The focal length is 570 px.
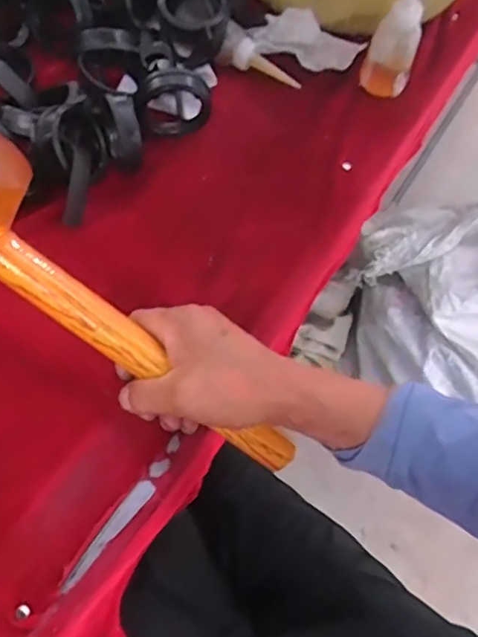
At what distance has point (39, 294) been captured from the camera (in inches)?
15.01

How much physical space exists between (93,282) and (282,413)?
0.734 feet

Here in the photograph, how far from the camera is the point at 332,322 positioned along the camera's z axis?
3.621 feet

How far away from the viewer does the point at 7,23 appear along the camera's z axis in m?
0.618

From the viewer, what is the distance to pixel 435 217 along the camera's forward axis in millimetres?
1256

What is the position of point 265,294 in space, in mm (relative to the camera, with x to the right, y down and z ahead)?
(24, -22, 531)

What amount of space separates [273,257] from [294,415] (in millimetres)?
208

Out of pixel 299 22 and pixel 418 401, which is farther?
pixel 299 22

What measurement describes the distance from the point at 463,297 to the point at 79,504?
2.752 feet

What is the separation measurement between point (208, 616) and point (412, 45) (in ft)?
2.002

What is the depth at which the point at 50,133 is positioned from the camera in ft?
1.613

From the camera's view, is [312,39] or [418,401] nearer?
[418,401]

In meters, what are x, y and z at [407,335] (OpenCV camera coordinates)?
(0.311, 0.032, 1.077)

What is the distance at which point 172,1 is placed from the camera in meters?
0.607

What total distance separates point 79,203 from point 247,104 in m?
0.231

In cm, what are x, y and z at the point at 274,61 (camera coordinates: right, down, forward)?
(3.8, -28.0, 62.9)

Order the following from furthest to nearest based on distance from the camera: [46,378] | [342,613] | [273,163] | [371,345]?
1. [371,345]
2. [273,163]
3. [342,613]
4. [46,378]

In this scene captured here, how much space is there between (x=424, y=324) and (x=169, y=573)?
706 millimetres

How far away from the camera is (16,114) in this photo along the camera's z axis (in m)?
0.512

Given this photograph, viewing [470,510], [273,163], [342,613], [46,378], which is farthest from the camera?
[273,163]

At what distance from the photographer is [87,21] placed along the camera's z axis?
1.972ft

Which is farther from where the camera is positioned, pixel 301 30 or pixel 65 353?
pixel 301 30

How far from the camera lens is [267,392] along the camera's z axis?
14.65 inches
